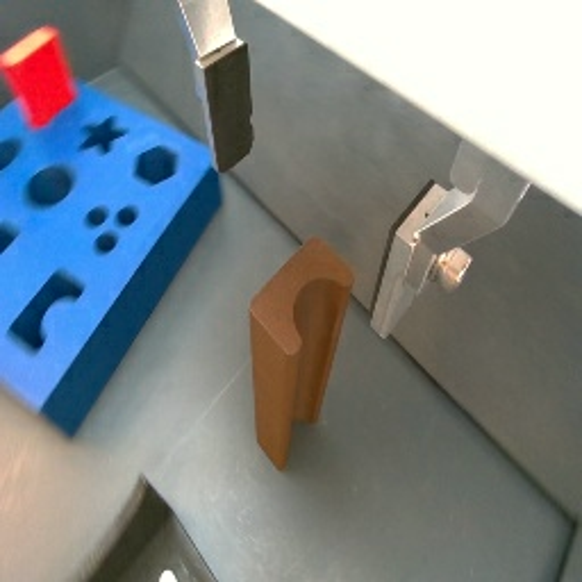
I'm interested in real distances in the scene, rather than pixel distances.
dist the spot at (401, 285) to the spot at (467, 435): 22.6 cm
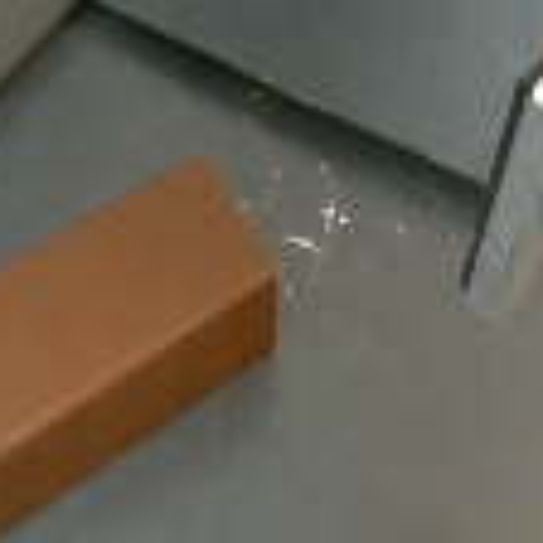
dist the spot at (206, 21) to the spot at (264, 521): 15.5 cm
